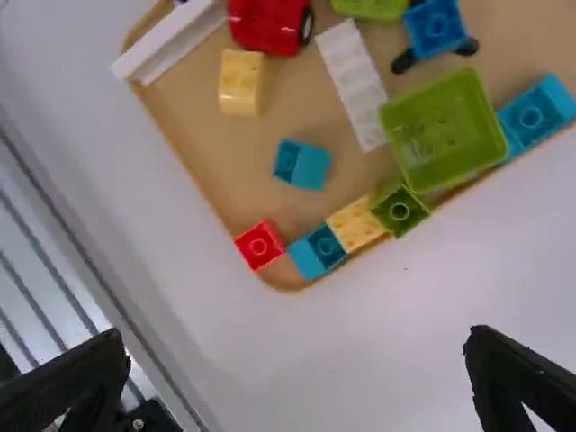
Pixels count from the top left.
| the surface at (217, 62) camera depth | 29.5 cm. |
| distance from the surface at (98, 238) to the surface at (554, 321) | 40.8 cm. |
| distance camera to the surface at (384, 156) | 27.6 cm. |
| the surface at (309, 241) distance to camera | 27.4 cm. |
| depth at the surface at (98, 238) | 34.6 cm. |
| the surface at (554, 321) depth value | 26.9 cm. |
